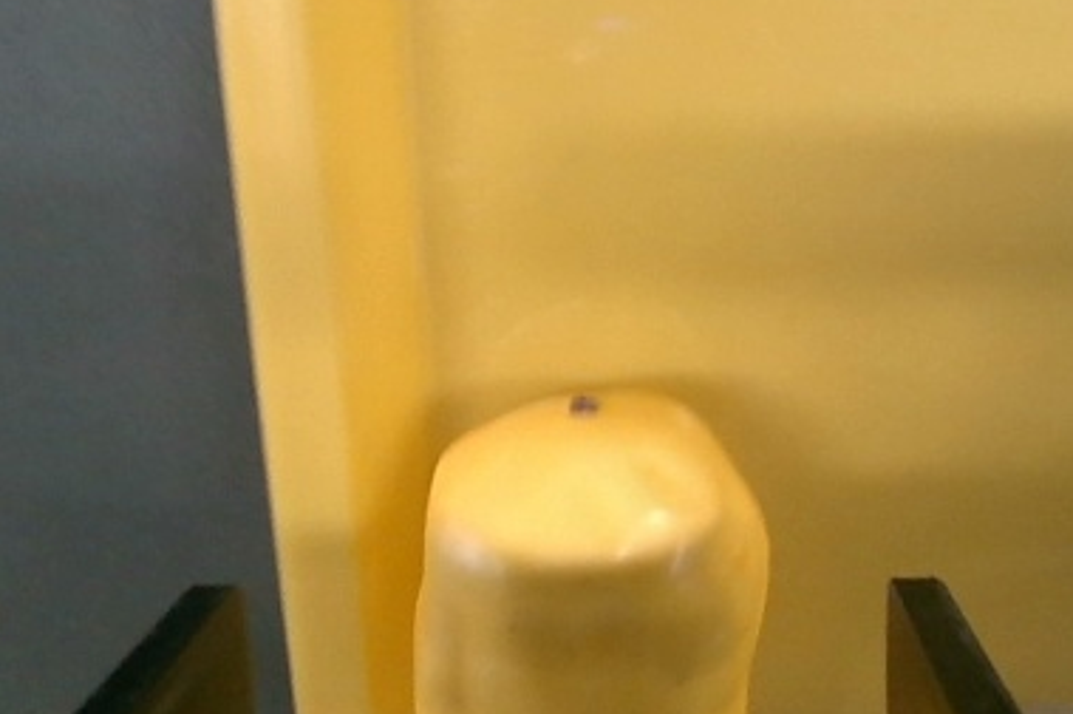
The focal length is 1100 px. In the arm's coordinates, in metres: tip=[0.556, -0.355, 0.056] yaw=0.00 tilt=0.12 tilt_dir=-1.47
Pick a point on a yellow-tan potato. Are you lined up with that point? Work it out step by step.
Yellow-tan potato: at (590, 641)
Going straight down, the gripper lands at: (575, 607)
Error right in the picture ≈ 0.002 m
Error up in the picture ≈ -0.006 m
Picture right, in the arm's axes = (cos(yaw), sin(yaw)) = (cos(0.00), sin(0.00)) = (1.000, 0.000)
Picture up, in the arm's axes = (-sin(yaw), cos(yaw)) = (0.000, 1.000)
Move = error right × picture right + error up × picture up = 0.002 × (1.000, 0.000) + (-0.006) × (0.000, 1.000) = (0.002, -0.006) m
New position = tip + move = (0.556, -0.355) + (0.002, -0.006) = (0.558, -0.361) m
Distance to move = √(0.002² + (-0.006)²) = 0.006 m
Lined up (within 0.02 m)? 0.006 < 0.02, so yes
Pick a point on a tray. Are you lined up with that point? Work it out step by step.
Tray: at (1000, 114)
Going straight down, the gripper lands at: (575, 607)
Error right in the picture ≈ 0.080 m
Error up in the picture ≈ 0.073 m
Picture right, in the arm's axes = (cos(yaw), sin(yaw)) = (cos(0.00), sin(0.00)) = (1.000, 0.000)
Picture up, in the arm's axes = (-sin(yaw), cos(yaw)) = (0.000, 1.000)
Move = error right × picture right + error up × picture up = 0.080 × (1.000, 0.000) + 0.073 × (0.000, 1.000) = (0.080, 0.073) m
New position = tip + move = (0.556, -0.355) + (0.080, 0.073) = (0.636, -0.282) m
Distance to move = √(0.080² + 0.073²) = 0.108 m
Lined up (within 0.02 m)? 0.108 ≥ 0.02, so no
